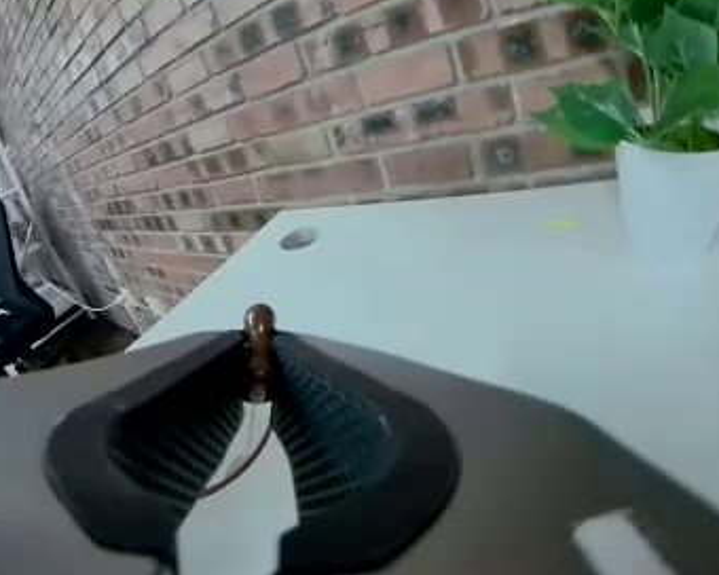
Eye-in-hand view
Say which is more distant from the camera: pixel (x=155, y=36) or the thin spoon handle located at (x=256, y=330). pixel (x=155, y=36)
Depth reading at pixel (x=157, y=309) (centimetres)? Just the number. 108.2
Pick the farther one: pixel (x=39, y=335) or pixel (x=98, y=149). pixel (x=39, y=335)
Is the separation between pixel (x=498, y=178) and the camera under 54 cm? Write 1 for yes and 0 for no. 1
